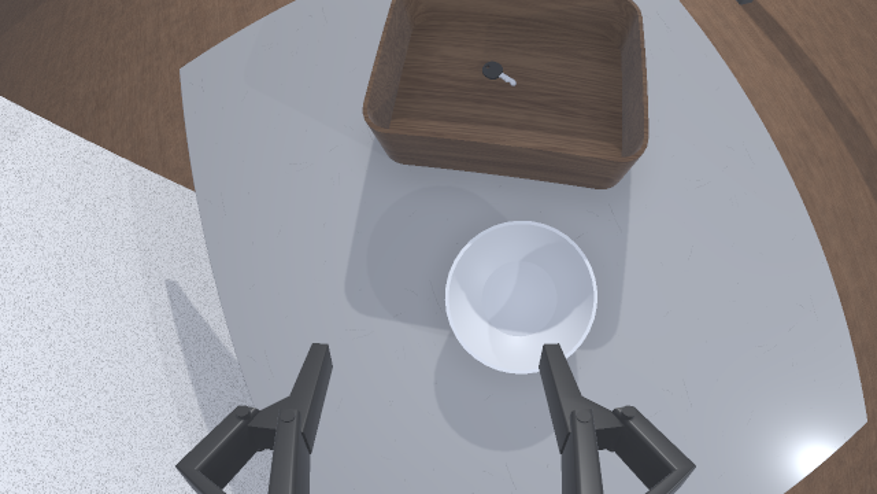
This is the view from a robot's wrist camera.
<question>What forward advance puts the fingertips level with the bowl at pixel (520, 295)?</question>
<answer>194 mm.</answer>
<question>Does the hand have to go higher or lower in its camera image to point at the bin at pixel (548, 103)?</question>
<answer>Up.</answer>
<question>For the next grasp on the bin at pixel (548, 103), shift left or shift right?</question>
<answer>Right.</answer>
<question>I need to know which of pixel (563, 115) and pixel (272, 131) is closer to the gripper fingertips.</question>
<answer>Pixel (563, 115).</answer>
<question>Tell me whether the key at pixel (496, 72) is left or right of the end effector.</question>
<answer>Right.</answer>
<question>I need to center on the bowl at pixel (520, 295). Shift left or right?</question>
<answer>Right.</answer>
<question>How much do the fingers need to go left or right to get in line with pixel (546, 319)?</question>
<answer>Right: 98 mm.</answer>
